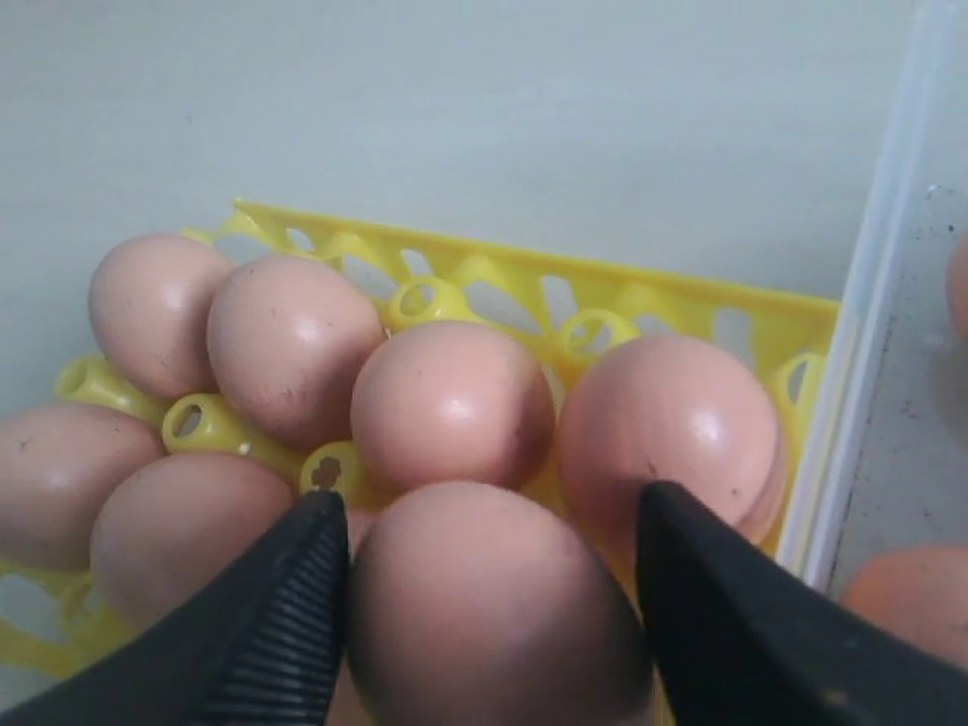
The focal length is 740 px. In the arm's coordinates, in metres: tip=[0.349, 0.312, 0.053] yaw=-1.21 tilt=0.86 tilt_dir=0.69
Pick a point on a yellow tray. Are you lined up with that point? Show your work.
Yellow tray: pixel (566, 295)
Where the gripper would land, going straight down: (491, 541)
Offset right in the picture: about 0.000 m
Offset up in the picture: about 0.078 m
Picture right, in the arm's axes = (cos(yaw), sin(yaw)) = (cos(-1.21), sin(-1.21)) = (0.353, -0.936)
Picture up, in the arm's axes = (-sin(yaw), cos(yaw)) = (0.936, 0.353)
Move = offset right * picture right + offset up * picture up = 0.000 * (0.353, -0.936) + 0.078 * (0.936, 0.353) = (0.073, 0.028) m
Goal = tip + move = (0.349, 0.312) + (0.073, 0.028) = (0.422, 0.340) m
Distance to move = sqrt(0.073^2 + 0.028^2) = 0.078 m
Lined up (within 0.02 m)? 0.078 >= 0.02, so no
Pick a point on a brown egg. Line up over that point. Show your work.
Brown egg: pixel (156, 283)
Where the gripper would land, going straight down: (491, 541)
Offset right in the picture: about -0.097 m
Offset up in the picture: about 0.072 m
Picture right, in the arm's axes = (cos(yaw), sin(yaw)) = (cos(-1.21), sin(-1.21)) = (0.353, -0.936)
Picture up, in the arm's axes = (-sin(yaw), cos(yaw)) = (0.936, 0.353)
Move = offset right * picture right + offset up * picture up = -0.097 * (0.353, -0.936) + 0.072 * (0.936, 0.353) = (0.033, 0.116) m
Goal = tip + move = (0.349, 0.312) + (0.033, 0.116) = (0.382, 0.428) m
Distance to move = sqrt(0.033^2 + 0.116^2) = 0.121 m
Lined up before the move (within 0.02 m)? 0.121 >= 0.02, so no
